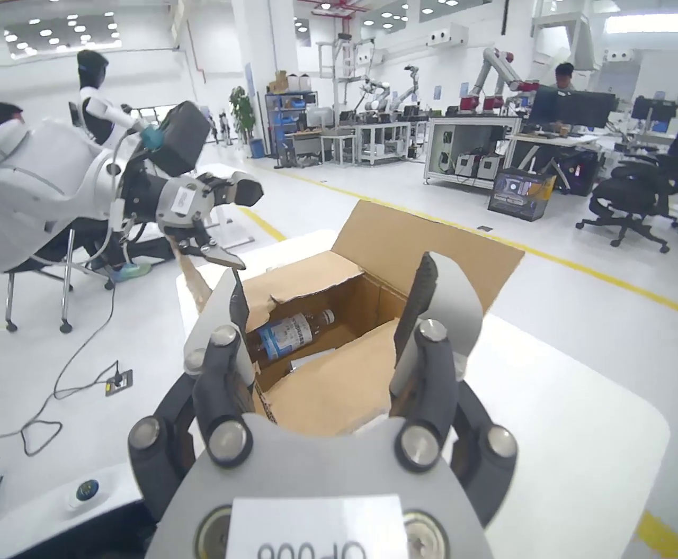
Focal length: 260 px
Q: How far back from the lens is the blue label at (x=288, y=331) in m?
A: 0.48 meters
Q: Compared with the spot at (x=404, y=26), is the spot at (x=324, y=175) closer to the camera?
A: yes
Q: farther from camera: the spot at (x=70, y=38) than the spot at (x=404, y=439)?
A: yes
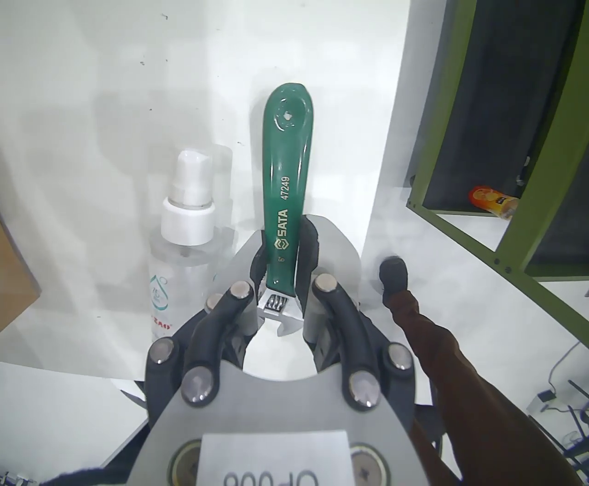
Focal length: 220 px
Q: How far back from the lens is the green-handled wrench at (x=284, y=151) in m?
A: 0.10 meters
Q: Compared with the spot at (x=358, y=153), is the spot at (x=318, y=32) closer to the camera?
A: yes
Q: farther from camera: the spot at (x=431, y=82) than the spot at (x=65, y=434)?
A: no
